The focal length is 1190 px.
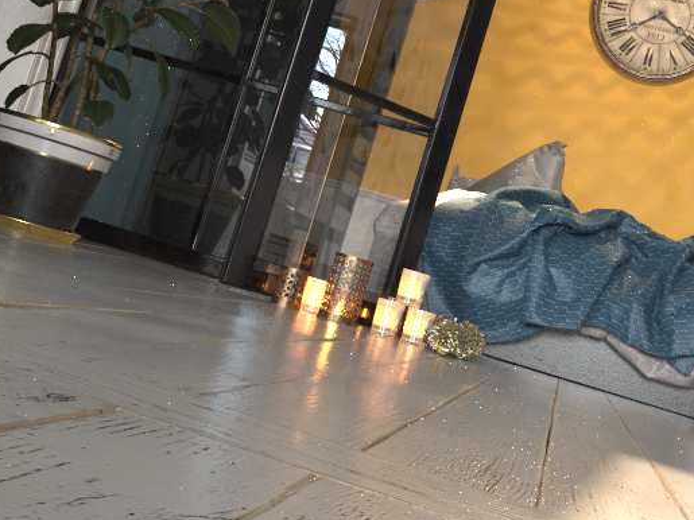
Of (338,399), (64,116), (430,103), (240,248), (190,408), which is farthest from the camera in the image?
(64,116)

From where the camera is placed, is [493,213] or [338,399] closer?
[338,399]

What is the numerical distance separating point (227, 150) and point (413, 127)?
634 mm

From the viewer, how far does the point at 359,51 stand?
3501mm

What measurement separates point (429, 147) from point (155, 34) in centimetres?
101

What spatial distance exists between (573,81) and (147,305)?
4730 mm

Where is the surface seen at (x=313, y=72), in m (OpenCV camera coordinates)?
(-0.10, -0.54, 3.41)

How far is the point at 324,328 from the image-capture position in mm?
2833

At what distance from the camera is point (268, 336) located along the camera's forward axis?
2080mm

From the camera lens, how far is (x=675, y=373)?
3943 mm

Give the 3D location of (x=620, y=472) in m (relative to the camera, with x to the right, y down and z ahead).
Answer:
(0.35, 0.27, 1.54)

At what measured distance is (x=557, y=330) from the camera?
4.14m

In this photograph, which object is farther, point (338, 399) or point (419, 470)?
point (338, 399)

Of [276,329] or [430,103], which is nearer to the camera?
[276,329]

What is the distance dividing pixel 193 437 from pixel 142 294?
1.32 meters

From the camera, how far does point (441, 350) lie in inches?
127

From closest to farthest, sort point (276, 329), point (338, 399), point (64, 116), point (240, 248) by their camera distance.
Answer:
point (338, 399), point (276, 329), point (240, 248), point (64, 116)

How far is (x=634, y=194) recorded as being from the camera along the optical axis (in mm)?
6230

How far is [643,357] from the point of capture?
3.98m

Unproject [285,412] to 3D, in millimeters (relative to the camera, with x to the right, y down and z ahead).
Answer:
(-58, 143, 1142)

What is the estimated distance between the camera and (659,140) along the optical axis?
6.22 metres

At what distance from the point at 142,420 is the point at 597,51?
577 cm

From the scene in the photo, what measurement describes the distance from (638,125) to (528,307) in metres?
2.59
